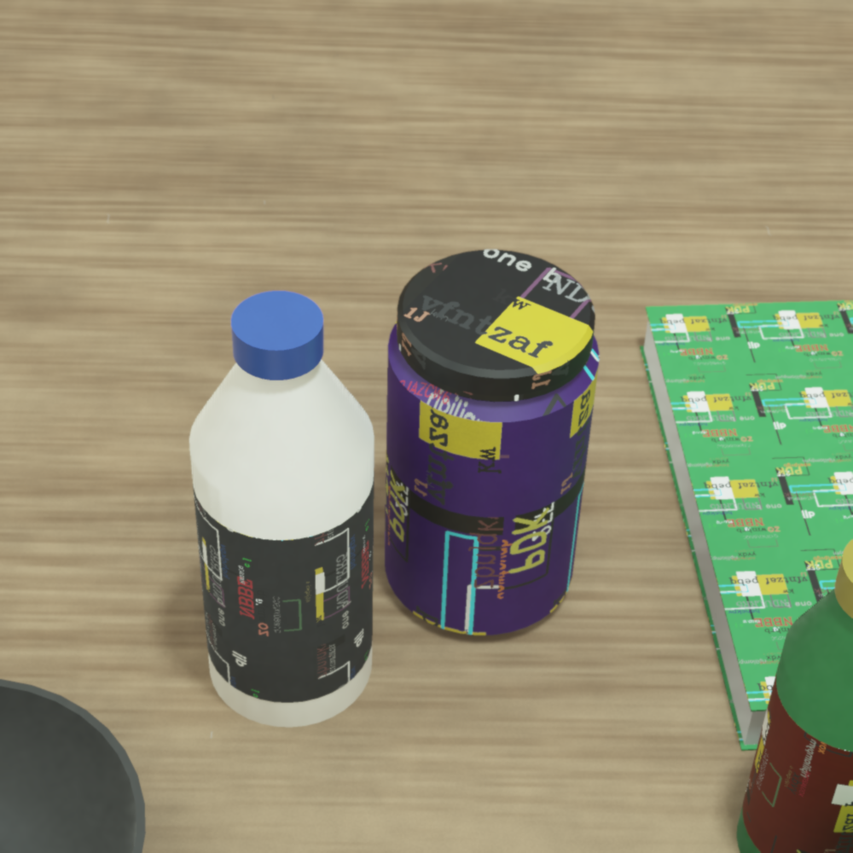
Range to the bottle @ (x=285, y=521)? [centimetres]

About 60.3 centimetres.

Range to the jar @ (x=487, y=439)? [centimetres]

About 63.4 centimetres.

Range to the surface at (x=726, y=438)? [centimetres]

About 76.6 centimetres.

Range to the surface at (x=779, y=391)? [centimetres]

About 78.8 centimetres.

